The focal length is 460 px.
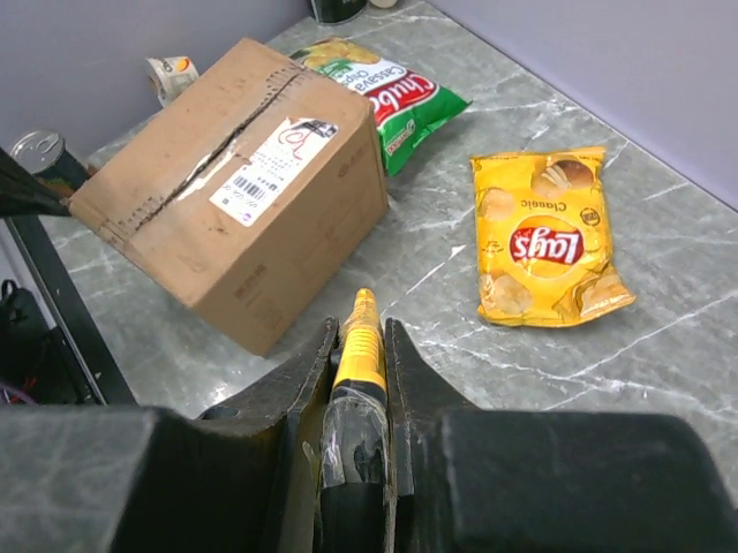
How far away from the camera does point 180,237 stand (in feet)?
1.299

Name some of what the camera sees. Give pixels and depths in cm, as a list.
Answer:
- yellow-and-black utility knife [362, 305]: 15.8 cm
- white shipping label [271, 174]: 41.8 cm
- green chip bag [386, 86]: 57.3 cm

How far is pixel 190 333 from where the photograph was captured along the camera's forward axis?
0.564 meters

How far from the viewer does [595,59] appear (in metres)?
0.589

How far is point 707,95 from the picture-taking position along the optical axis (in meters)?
0.500

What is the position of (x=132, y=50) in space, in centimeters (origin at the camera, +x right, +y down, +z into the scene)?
(-36.6, -33.4, 67.0)

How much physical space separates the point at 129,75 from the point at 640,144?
0.754m

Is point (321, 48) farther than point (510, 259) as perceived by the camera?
Yes

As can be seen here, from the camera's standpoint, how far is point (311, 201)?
1.434 ft

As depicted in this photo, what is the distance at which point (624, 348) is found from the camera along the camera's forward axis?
0.501m

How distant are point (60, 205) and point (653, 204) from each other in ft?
2.187

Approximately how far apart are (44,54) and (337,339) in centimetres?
72.2

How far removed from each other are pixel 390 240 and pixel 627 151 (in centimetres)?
34.3

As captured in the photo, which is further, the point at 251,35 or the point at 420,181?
the point at 251,35

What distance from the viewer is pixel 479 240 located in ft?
1.795

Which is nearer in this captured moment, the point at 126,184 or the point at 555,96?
the point at 126,184

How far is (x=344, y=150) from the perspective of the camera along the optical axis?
1.433 feet

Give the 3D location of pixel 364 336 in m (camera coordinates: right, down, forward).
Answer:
(-0.003, 0.017, 0.123)
